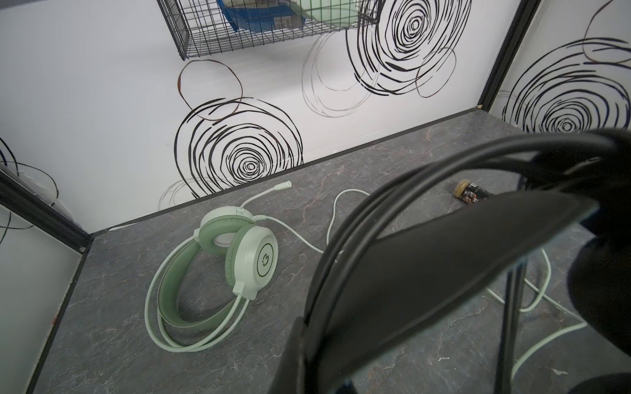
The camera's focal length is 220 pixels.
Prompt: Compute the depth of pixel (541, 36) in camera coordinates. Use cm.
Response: 55.1 cm.

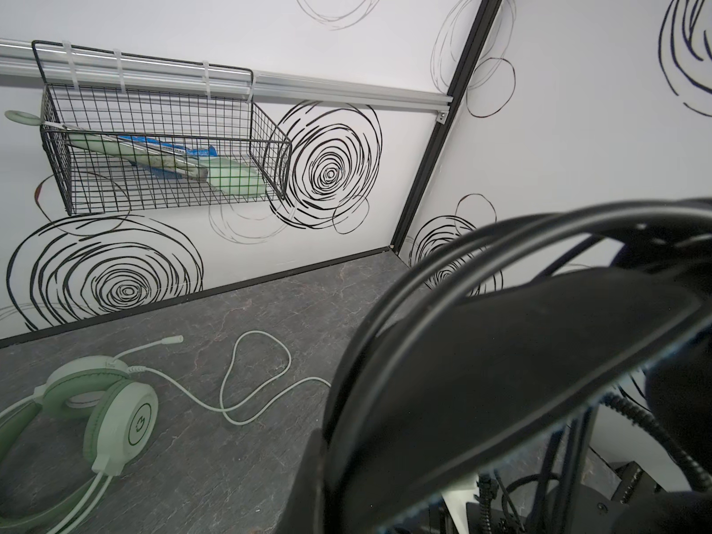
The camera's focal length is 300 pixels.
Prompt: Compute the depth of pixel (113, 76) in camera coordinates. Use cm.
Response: 37.0 cm.

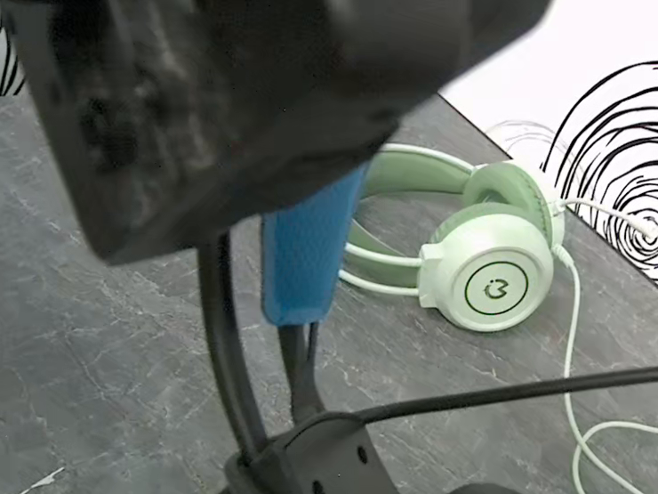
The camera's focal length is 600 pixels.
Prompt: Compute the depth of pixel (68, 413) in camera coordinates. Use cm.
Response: 38.5 cm.

